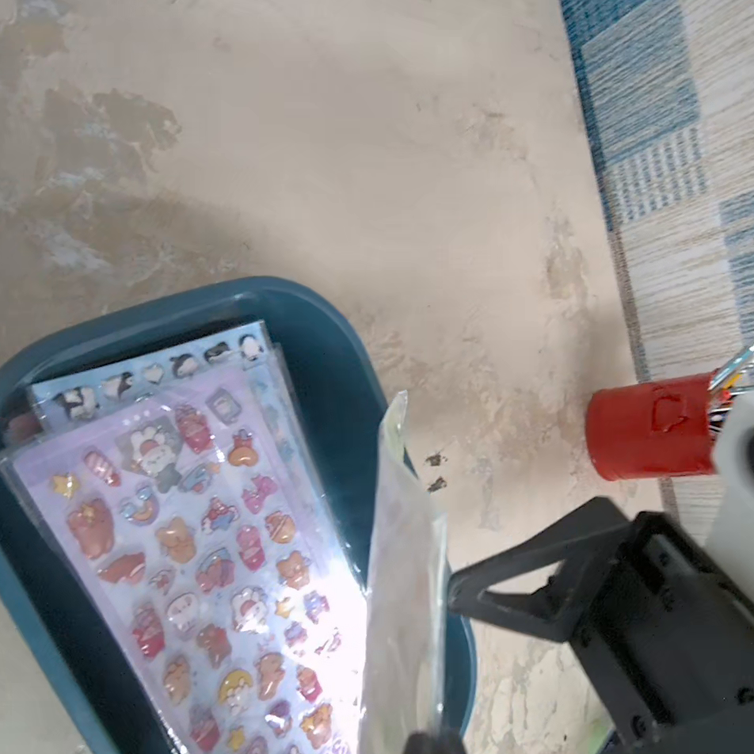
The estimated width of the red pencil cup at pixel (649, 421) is 4.2 inches.
